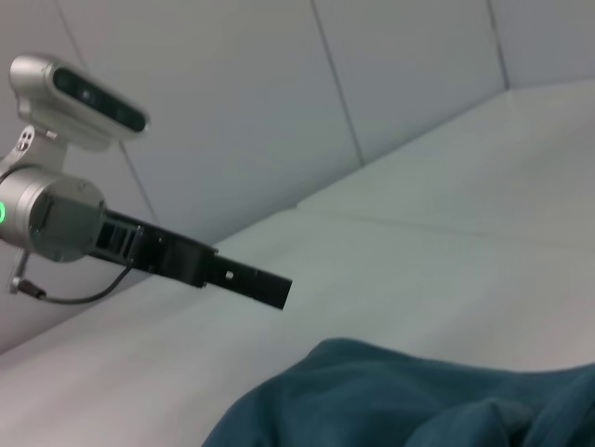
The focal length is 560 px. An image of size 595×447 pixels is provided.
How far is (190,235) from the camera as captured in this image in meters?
0.950

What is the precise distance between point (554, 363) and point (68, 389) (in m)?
0.478

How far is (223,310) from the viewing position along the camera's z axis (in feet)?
2.142

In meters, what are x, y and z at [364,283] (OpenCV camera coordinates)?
(0.065, 0.060, 0.590)

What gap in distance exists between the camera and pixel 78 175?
86.2 cm

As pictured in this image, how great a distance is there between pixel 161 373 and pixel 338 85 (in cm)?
66.0

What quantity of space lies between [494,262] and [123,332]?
17.46 inches

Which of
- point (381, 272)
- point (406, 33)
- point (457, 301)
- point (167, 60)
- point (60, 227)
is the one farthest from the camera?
point (406, 33)

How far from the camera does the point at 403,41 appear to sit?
1091 millimetres

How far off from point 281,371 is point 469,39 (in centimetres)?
91.8

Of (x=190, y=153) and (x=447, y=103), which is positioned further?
(x=447, y=103)

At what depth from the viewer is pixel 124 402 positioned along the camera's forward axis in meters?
0.531

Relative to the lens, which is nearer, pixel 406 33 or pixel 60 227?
pixel 60 227

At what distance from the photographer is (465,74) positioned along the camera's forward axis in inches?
46.10

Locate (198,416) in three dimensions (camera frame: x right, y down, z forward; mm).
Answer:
(-86, 156, 465)

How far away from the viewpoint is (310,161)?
1.031m

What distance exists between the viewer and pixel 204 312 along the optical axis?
66.7cm

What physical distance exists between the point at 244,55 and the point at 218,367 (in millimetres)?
594

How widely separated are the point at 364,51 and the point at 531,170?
1.463ft

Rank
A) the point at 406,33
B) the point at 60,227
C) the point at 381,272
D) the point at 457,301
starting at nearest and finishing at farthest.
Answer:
1. the point at 60,227
2. the point at 457,301
3. the point at 381,272
4. the point at 406,33

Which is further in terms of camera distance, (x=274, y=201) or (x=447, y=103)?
(x=447, y=103)

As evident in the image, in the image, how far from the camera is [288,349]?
0.515 metres

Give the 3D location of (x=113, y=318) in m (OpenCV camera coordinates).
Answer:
(-0.253, 0.124, 0.757)
